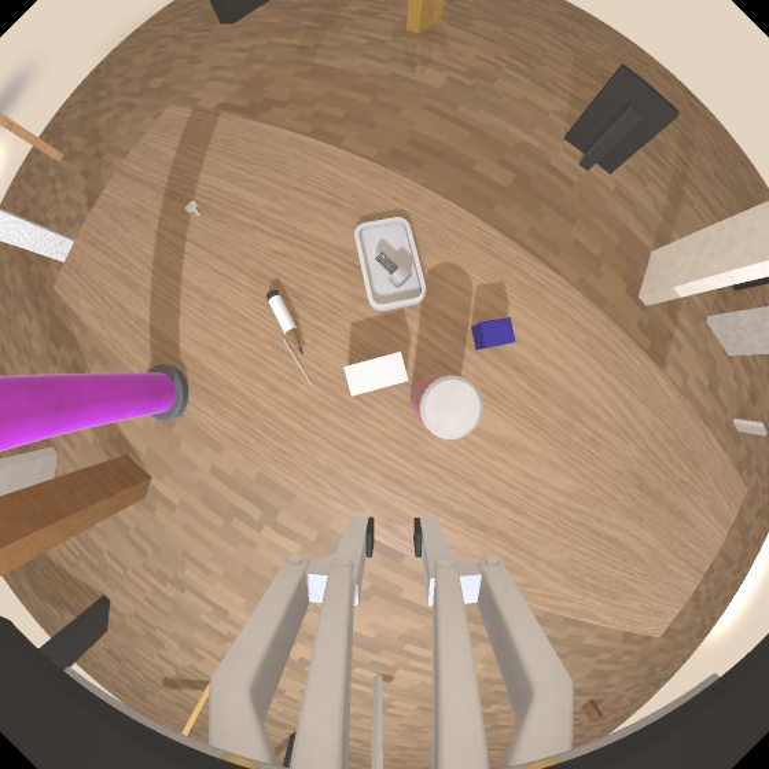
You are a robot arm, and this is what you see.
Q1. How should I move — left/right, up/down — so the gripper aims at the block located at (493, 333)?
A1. right by 5in, up by 5in

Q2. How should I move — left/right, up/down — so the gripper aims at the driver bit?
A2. left by 5in, up by 3in

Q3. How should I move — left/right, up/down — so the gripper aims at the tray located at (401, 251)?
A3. right by 0in, up by 10in

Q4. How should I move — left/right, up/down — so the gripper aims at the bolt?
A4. right by 0in, up by 8in

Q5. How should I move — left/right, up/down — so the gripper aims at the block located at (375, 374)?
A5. left by 1in, up by 3in

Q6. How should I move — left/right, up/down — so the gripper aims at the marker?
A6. left by 6in, up by 6in

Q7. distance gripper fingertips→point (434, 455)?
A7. 13in

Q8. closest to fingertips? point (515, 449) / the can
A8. the can

